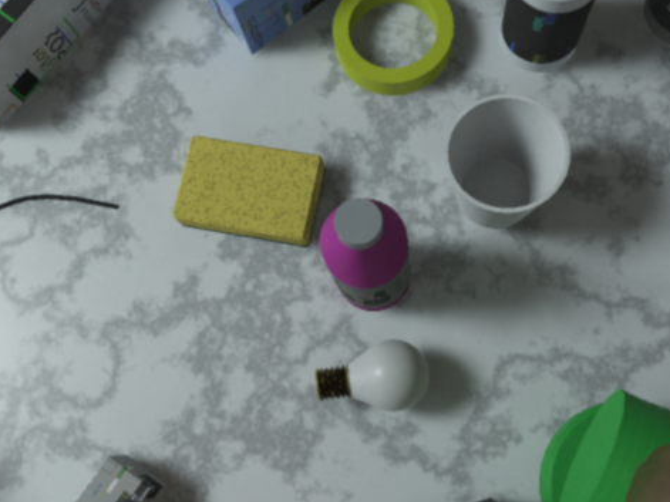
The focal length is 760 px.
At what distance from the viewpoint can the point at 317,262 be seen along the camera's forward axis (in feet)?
2.06

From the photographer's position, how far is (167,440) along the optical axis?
60.7 centimetres

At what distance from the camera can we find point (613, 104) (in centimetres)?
63.4

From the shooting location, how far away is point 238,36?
0.68 meters

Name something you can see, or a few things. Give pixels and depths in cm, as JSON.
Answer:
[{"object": "bulb", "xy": [379, 377], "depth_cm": 54.8}, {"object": "sponge", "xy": [249, 191], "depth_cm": 62.2}, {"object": "bottle", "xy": [367, 253], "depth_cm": 48.8}, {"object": "cup", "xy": [505, 158], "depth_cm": 62.7}]

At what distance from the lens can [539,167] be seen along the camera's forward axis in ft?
1.94

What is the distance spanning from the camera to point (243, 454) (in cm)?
59.7

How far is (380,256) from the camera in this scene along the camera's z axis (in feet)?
1.62

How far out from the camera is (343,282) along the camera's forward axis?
521 millimetres

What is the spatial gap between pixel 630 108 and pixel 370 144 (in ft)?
0.73

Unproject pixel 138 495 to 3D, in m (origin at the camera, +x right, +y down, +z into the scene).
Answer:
(-0.146, 0.182, 0.561)

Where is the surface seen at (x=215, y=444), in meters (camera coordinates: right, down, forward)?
(-0.095, 0.154, 0.601)
